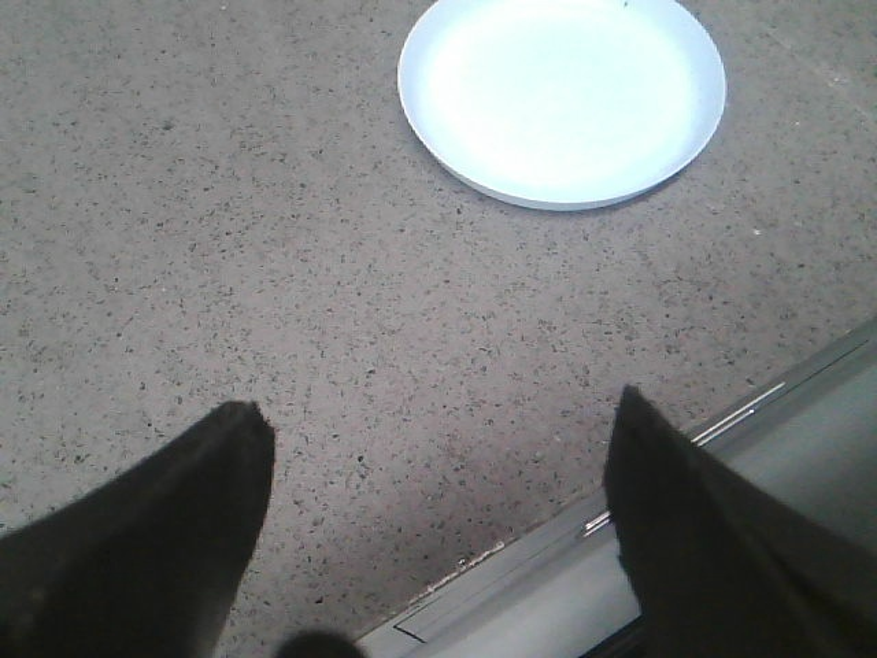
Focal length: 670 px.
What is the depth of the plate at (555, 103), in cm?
36.8
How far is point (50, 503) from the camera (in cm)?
29.6
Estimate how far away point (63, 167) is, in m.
0.385
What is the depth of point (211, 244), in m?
0.357
